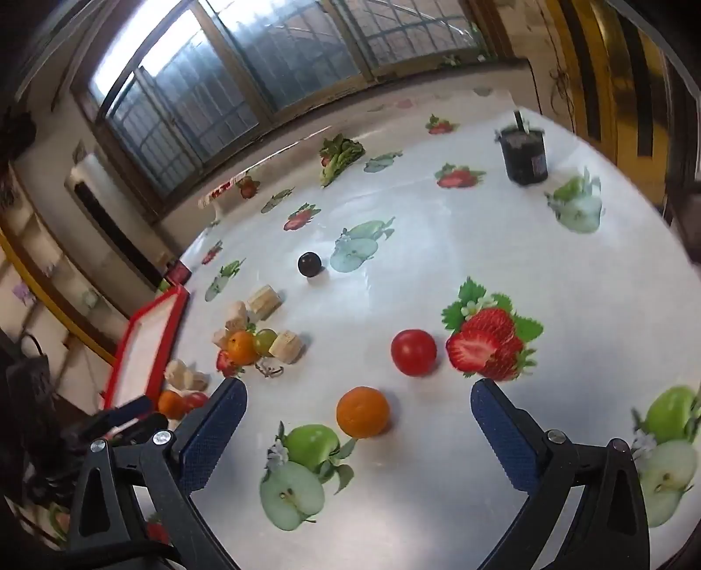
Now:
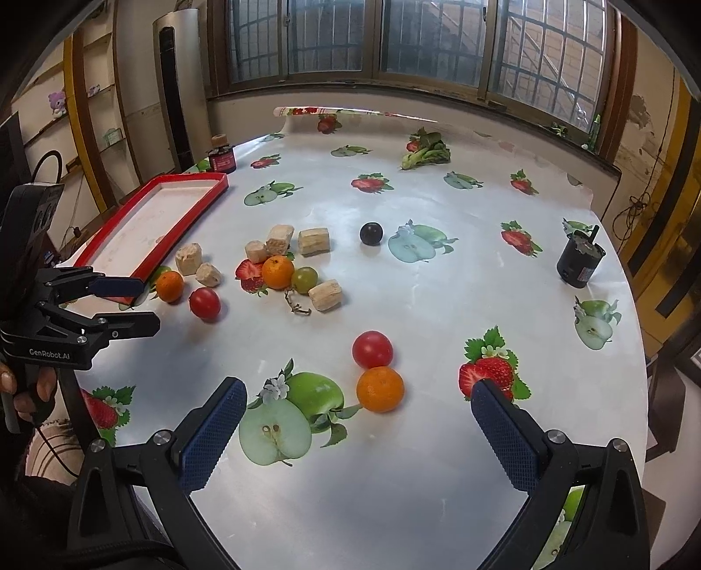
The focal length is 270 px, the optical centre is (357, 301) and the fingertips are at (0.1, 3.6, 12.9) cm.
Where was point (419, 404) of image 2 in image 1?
[416, 405]
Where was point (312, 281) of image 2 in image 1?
[271, 340]
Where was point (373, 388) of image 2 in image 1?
[349, 415]
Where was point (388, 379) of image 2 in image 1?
[362, 400]
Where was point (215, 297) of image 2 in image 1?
[204, 397]
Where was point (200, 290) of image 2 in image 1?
[190, 397]
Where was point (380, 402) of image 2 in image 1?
[362, 426]
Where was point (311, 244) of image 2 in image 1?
[261, 306]
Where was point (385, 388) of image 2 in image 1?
[360, 410]
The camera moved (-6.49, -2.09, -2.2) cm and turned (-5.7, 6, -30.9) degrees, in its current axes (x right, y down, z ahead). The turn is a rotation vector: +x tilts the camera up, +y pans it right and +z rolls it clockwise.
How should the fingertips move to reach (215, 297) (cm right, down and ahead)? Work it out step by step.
In image 1: (204, 397)
Lens distortion: too large to triangulate
Depth ≈ 24.0 cm
Right of the camera ≈ -14.0 cm
Down from the camera ≈ -0.4 cm
Offset = (right, down, depth) - fingertips = (-14.0, -0.4, 24.0) - (0.1, 3.6, 12.9) = (-14.1, -4.0, 11.1) cm
Between the fingers? no
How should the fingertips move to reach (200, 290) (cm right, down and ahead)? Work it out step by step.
In image 1: (190, 397)
Lens distortion: too large to triangulate
Depth ≈ 23.4 cm
Right of the camera ≈ -15.5 cm
Down from the camera ≈ -1.1 cm
Offset = (right, down, depth) - fingertips = (-15.5, -1.1, 23.4) - (0.1, 3.6, 12.9) = (-15.6, -4.7, 10.5) cm
Between the fingers? no
